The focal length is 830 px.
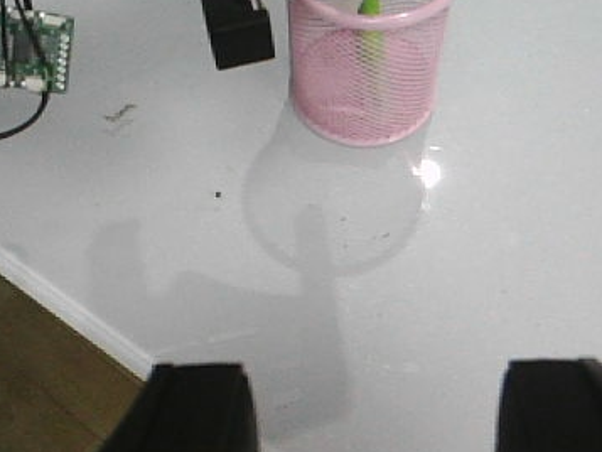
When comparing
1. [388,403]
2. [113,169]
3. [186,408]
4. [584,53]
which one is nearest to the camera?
[186,408]

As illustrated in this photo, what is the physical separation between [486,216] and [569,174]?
0.174ft

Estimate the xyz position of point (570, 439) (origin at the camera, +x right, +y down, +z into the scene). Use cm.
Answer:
(3.0, 2.4, 9.2)

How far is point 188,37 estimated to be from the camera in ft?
1.571

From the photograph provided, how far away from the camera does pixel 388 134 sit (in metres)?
0.432

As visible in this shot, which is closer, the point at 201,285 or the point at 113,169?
the point at 201,285

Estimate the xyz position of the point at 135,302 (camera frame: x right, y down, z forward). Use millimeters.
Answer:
(-78, 36, 400)

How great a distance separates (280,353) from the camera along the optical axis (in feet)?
1.268

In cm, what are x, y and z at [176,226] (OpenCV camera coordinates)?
(-6.2, 0.0, 41.9)

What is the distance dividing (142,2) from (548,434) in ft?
1.458

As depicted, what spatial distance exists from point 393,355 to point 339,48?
0.143 m

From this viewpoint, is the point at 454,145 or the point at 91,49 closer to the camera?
the point at 454,145

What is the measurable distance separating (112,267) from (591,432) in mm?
340

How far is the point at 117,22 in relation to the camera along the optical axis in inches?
19.10

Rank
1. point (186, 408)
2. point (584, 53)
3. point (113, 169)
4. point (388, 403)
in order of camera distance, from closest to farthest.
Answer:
1. point (186, 408)
2. point (388, 403)
3. point (113, 169)
4. point (584, 53)

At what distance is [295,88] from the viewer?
1.419ft

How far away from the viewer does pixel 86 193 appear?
430 mm

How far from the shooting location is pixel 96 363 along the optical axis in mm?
1186

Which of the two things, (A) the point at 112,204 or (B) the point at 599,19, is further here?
(B) the point at 599,19

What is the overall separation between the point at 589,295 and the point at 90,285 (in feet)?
0.787

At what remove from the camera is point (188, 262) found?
0.410 metres

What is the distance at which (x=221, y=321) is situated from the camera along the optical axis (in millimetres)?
395

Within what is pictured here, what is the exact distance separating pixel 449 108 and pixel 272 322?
157 millimetres
